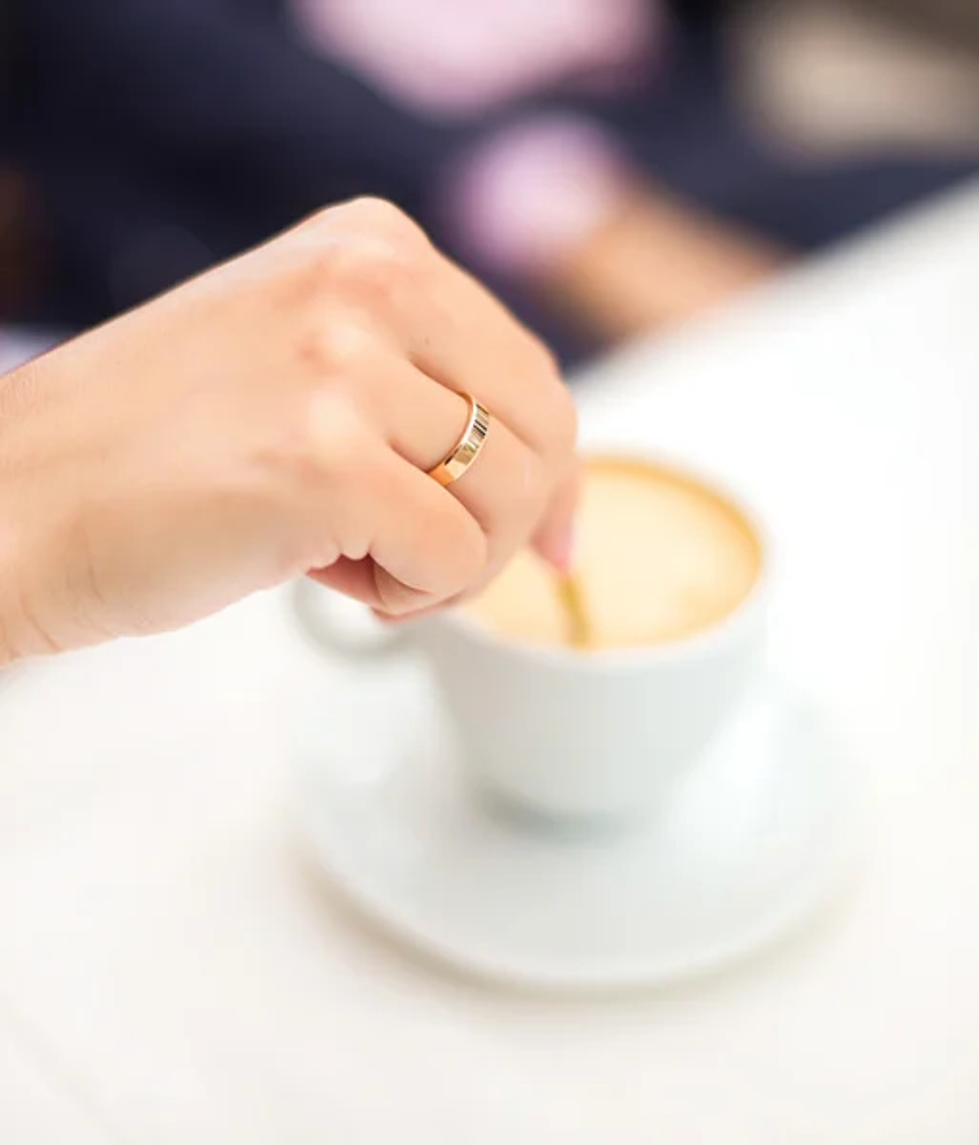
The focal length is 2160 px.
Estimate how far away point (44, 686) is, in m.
0.628
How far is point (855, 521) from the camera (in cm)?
71.3
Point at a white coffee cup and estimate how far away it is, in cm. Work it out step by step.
Location: (577, 703)
Edges: (302, 626), (737, 703)
Apparent size = √((737 - 302)² + (703 - 626)²) = 442 px
True size ≈ 11.3 cm
Distance from the camera = focal length × true size / apparent size = 2160 × 11.3 / 442 = 55.2 cm
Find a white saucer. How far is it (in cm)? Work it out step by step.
Location: (577, 880)
Edges: (310, 834), (840, 861)
Apparent size = √((840 - 310)² + (861 - 834)²) = 531 px
True size ≈ 14.1 cm
Distance from the camera = focal length × true size / apparent size = 2160 × 14.1 / 531 = 57.4 cm
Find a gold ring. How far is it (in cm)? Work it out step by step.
Location: (464, 445)
Edges: (443, 485), (483, 409)
Apparent size = √((483 - 443)² + (485 - 409)²) = 86 px
True size ≈ 2.0 cm
Distance from the camera = focal length × true size / apparent size = 2160 × 2.0 / 86 = 50.2 cm
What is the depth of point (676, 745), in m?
0.558
